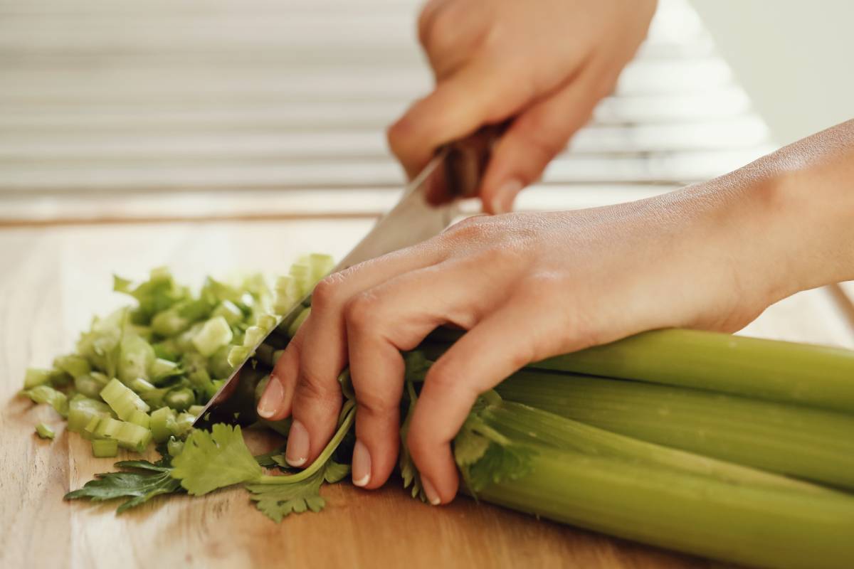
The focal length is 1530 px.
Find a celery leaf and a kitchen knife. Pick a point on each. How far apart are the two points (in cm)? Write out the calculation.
Celery leaf: pixel (215, 461), depth ~ 44.9 cm
Kitchen knife: pixel (377, 242), depth ~ 54.8 cm
Offset in the image plane ~ 8.0 cm
Depth offset = 54.8 - 44.9 = 9.9 cm
Distance = sqrt(offset in the image plane**2 + depth offset**2) = sqrt(8.0**2 + 9.9**2) = 12.7 cm
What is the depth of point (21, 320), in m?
0.594
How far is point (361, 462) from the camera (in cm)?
45.3
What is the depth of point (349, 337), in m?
0.445
